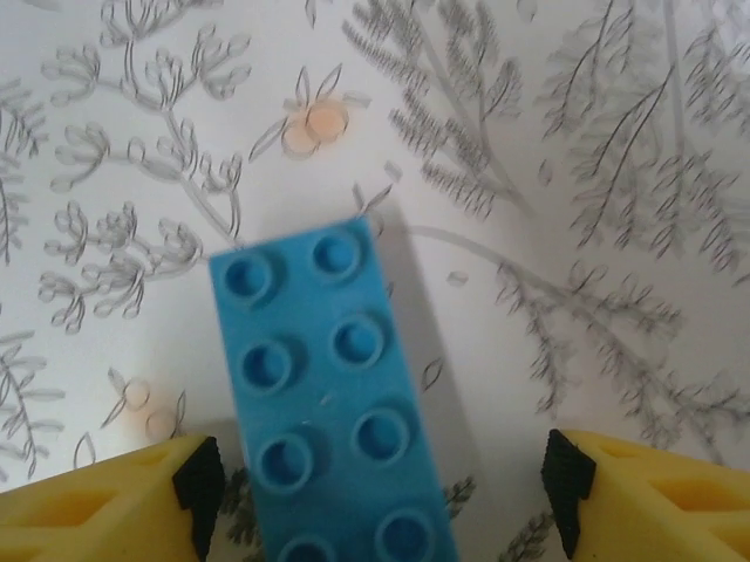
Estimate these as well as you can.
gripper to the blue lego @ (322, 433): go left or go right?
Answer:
left
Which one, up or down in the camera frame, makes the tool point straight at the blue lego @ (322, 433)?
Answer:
up
